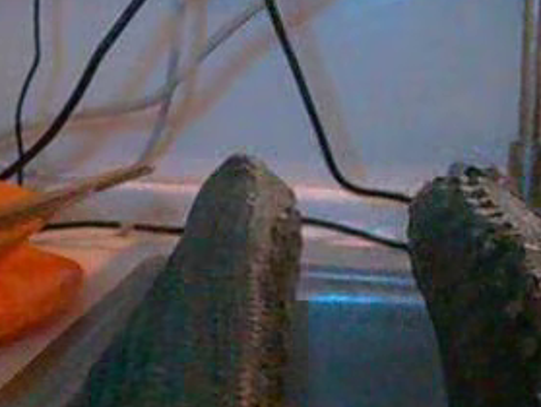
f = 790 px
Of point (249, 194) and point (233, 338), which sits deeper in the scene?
Point (249, 194).

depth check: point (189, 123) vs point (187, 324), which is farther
Point (189, 123).

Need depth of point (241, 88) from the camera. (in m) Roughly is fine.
0.59 m.

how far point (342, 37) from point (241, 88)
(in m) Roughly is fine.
0.09 m.

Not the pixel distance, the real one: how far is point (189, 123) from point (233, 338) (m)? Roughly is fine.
0.54 m.

